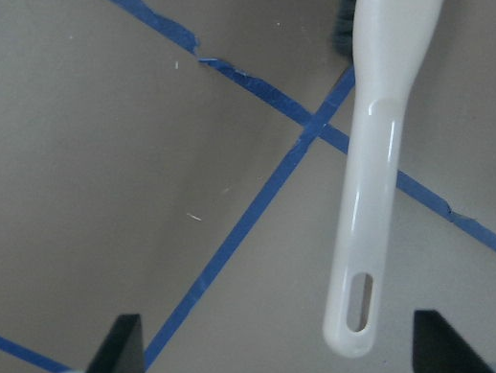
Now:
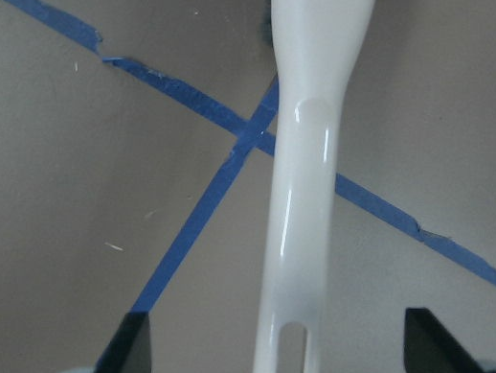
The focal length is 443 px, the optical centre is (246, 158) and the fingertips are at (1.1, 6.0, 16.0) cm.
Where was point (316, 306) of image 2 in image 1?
[381, 260]
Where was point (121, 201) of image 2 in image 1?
[202, 179]
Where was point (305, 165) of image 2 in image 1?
[376, 152]
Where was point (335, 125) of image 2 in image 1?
[401, 121]
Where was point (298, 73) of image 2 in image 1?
[373, 78]
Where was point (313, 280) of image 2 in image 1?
[378, 241]
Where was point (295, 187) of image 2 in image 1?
[366, 169]
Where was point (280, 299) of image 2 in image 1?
[352, 254]
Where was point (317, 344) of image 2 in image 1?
[379, 292]
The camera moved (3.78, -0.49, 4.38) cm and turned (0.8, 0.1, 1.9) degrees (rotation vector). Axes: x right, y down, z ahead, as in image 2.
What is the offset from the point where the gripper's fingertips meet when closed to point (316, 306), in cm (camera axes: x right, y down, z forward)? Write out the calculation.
Same point in image 1: (381, 260)
Lens distortion: small
With the camera's turn undone = (381, 260) rotated by (-0.8, -0.1, -1.9) degrees = (384, 262)
Disparity in x = 384 - 316 = 68 px
Pixels from centre = 384 - 246 = 138 px
Depth = (focal length * move right - pixels from centre * move ahead) / disparity = (443 * 3.78 - 138 * 4.38) / 68 = (1674.54 - 604.44) / 68 = 1070.1 / 68 = 15.7 cm
Right of the camera = (x - centre x) * depth / focal length = (316 - 246) * 15.7 / 443 = 2.5 cm
Down from the camera = (y - centre y) * depth / focal length = (306 - 158) * 15.7 / 443 = 5.2 cm
From the fingertips = (right, down, depth) - fingertips = (2.5, 5.2, 15.7) - (1.1, 6.0, 16.0) = (1.4, -0.8, -0.3) cm
Between the fingers? yes
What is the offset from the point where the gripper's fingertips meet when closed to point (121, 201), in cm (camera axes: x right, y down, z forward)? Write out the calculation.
Same point in image 1: (202, 179)
Lens distortion: small
With the camera's turn undone = (202, 179) rotated by (-0.8, -0.1, -1.9) degrees = (202, 187)
Disparity in x = 202 - 121 = 81 px
Pixels from centre = 202 - 246 = -44 px
Depth = (focal length * move right - pixels from centre * move ahead) / disparity = (443 * 3.78 - (-44) * 4.38) / 81 = (1674.54 - (-192.72)) / 81 = 1867.26 / 81 = 23.1 cm
Right of the camera = (x - centre x) * depth / focal length = (121 - 246) * 23.1 / 443 = -6.5 cm
Down from the camera = (y - centre y) * depth / focal length = (201 - 158) * 23.1 / 443 = 2.2 cm
From the fingertips = (right, down, depth) - fingertips = (-6.5, 2.2, 23.1) - (1.1, 6.0, 16.0) = (-7.6, -3.8, 7.1) cm
Between the fingers? no
